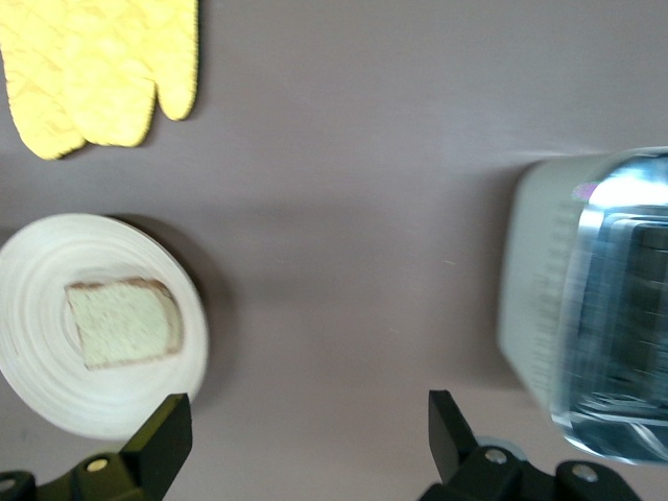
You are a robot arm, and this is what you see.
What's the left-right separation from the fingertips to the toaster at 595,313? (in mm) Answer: 207 right
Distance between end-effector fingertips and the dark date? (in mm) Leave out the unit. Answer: Not visible.
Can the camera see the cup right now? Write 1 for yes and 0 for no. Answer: 0
